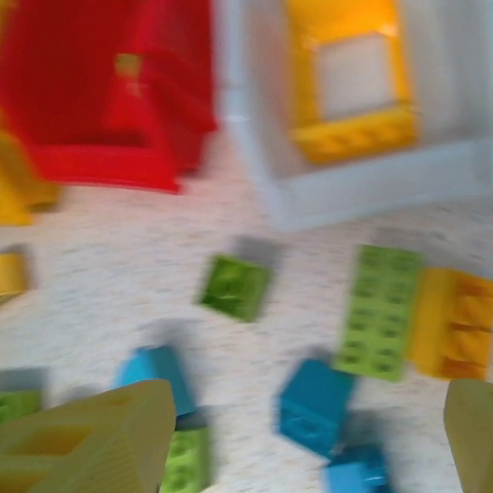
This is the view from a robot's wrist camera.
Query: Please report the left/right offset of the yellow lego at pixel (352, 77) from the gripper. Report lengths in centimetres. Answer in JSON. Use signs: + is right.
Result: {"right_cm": 2.9}
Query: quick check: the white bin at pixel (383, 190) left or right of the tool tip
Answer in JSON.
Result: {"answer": "right"}
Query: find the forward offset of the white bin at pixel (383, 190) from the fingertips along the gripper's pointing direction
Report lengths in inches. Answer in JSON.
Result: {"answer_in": 4.5}
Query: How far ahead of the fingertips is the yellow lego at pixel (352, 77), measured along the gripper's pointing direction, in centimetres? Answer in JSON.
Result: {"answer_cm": 20.3}
